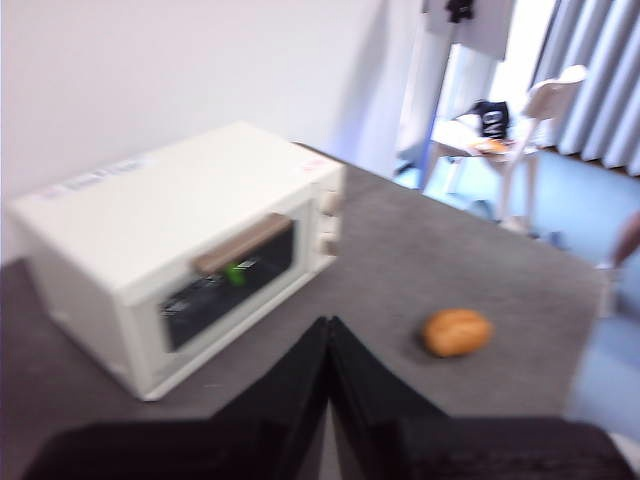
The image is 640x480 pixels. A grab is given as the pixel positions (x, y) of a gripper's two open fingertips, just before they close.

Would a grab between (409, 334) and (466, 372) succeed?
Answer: No

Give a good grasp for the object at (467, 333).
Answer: [[422, 323], [485, 349]]

